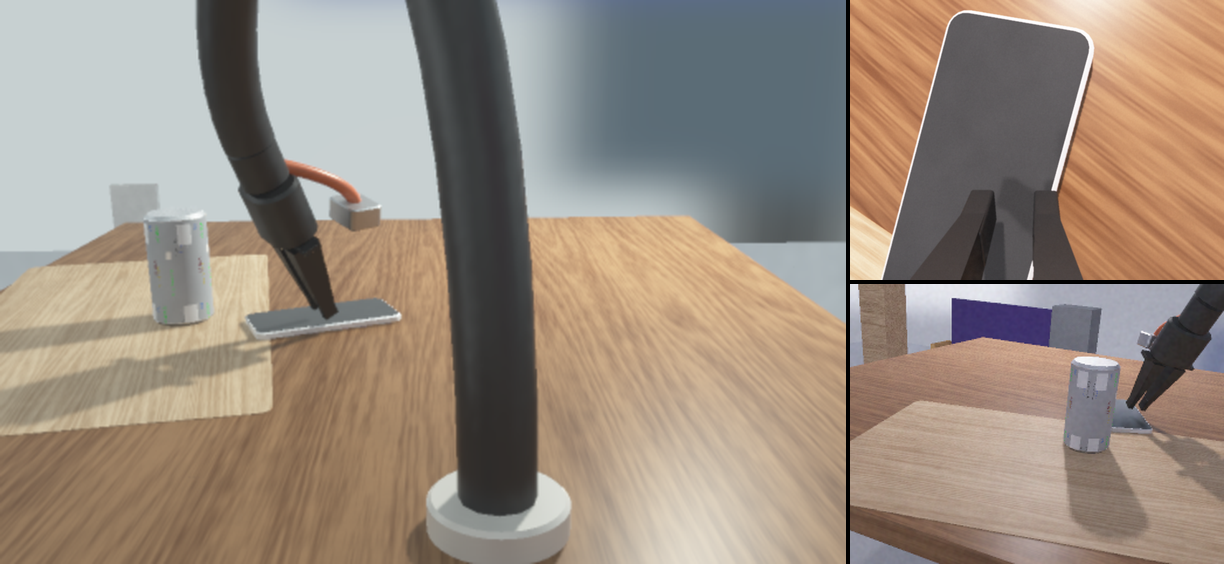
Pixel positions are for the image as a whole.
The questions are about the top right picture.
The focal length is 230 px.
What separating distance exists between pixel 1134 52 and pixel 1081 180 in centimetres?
6.7

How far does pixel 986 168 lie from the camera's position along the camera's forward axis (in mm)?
113

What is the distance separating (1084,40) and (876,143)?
130 millimetres

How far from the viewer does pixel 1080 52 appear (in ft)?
0.348

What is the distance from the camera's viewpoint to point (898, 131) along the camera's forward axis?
0.439 ft

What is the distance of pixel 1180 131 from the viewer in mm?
105

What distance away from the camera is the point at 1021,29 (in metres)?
0.112

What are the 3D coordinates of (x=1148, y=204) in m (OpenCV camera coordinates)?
(0.052, 0.030, 0.107)

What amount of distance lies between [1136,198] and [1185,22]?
0.085 m

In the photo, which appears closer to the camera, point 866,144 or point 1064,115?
point 1064,115

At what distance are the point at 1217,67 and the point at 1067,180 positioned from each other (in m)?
0.085

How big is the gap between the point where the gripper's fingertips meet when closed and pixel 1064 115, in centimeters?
4.6

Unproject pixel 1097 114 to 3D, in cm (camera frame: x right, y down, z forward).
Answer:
(2.9, -1.2, 11.2)

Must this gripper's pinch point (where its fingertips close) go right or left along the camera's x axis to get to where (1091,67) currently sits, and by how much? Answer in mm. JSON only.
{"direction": "right", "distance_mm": 36}

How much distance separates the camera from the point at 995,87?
0.372ft

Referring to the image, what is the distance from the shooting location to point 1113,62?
0.112 m

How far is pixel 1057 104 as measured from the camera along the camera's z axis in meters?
0.107

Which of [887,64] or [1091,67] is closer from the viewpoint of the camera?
[1091,67]

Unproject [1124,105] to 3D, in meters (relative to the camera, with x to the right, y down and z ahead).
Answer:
(0.042, -0.016, 0.110)

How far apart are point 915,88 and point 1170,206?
0.147 m

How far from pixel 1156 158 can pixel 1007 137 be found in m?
0.071

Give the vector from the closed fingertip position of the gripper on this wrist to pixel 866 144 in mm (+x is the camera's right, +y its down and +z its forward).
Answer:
(-93, -25, 41)

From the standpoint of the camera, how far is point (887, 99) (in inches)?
5.35
